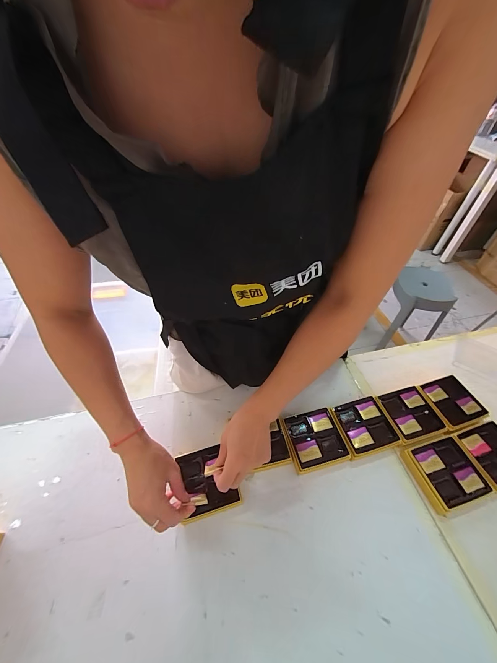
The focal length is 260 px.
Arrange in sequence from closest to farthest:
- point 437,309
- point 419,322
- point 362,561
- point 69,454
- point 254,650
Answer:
point 254,650 → point 362,561 → point 69,454 → point 437,309 → point 419,322

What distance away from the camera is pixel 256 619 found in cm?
35.6

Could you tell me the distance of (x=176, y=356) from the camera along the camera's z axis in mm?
478

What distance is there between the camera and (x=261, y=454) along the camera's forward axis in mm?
392

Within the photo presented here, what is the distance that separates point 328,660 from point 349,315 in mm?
432

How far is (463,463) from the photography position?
461 millimetres

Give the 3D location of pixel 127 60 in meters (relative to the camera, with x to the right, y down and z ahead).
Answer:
(-0.067, -0.150, 0.146)

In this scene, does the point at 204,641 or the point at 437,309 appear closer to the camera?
the point at 204,641

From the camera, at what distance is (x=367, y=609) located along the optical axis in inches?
14.25

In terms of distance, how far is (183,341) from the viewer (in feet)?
1.466

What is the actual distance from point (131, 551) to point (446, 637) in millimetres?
445

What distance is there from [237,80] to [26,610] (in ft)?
2.093

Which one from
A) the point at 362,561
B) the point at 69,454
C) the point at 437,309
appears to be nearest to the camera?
the point at 362,561

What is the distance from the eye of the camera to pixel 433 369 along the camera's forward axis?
2.083 feet

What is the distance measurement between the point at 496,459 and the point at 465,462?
64 mm

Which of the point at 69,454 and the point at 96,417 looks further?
the point at 69,454

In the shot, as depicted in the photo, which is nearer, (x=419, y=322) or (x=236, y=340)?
(x=236, y=340)

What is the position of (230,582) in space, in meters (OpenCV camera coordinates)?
(-0.026, 0.362, 0.380)

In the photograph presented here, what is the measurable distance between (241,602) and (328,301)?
1.415 ft

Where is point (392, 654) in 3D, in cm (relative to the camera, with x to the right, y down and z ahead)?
(18.4, 41.3, 33.7)

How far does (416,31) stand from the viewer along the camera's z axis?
0.451ft

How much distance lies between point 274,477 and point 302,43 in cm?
52.0

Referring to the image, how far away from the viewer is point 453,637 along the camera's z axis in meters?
0.345
